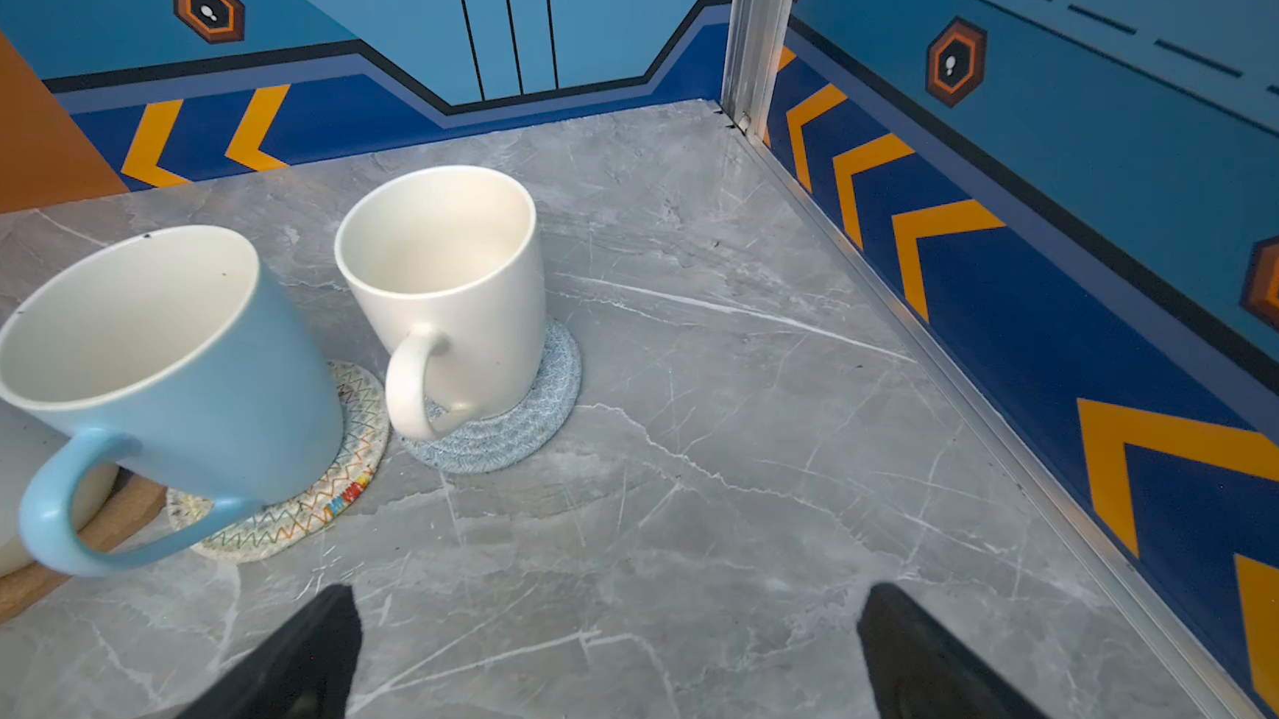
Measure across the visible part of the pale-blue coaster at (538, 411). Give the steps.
True size ≈ 9.5 cm
Opposite edges: (438, 470), (580, 355)
Size in the image = √((580 - 438)² + (470 - 355)²) = 183 px
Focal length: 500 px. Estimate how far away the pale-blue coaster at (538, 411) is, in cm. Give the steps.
Depth = focal length · true size / size in the image = 500 · 9.5 / 183 = 26.0 cm
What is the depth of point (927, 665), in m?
0.075
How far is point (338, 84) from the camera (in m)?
0.436
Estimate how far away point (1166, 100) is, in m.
0.219
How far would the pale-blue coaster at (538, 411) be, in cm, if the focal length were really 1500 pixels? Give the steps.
Depth = focal length · true size / size in the image = 1500 · 9.5 / 183 = 77.9 cm
